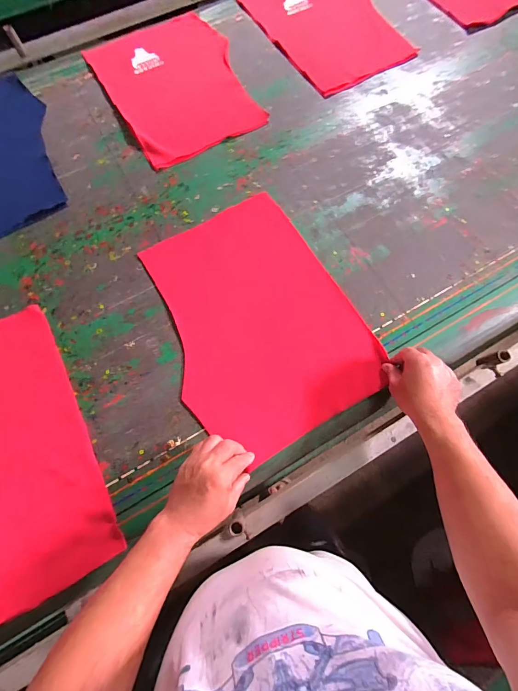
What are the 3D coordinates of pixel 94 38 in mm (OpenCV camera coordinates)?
(-453, -847, 900)

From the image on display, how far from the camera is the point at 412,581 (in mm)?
1206

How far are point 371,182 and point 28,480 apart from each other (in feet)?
2.90

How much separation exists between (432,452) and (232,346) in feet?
1.21

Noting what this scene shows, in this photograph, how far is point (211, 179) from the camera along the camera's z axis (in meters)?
0.74

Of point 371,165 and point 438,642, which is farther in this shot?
point 438,642

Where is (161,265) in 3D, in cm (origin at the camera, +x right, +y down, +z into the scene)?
(-19.9, -16.4, 66.7)

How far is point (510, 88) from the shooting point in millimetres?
813

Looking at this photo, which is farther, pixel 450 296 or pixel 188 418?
pixel 450 296

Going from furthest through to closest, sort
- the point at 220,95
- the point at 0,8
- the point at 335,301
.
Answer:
the point at 0,8 > the point at 220,95 > the point at 335,301

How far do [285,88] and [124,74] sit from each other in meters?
0.42

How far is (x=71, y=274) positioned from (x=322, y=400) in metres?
0.56

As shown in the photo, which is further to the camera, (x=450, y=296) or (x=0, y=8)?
(x=0, y=8)

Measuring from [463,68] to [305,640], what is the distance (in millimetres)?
1221

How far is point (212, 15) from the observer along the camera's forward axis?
2.981 ft

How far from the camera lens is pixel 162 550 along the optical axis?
1.309 feet

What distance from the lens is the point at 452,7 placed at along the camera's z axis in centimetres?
91.8

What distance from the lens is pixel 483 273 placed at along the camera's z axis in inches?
25.65

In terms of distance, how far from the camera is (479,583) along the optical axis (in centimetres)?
37.2

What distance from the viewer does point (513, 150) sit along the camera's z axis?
750 millimetres

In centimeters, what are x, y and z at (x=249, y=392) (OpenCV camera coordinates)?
(-1.8, 8.7, 60.6)

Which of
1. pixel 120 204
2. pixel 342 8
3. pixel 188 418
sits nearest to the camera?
pixel 188 418

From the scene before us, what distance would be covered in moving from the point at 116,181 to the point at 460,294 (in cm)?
77.3
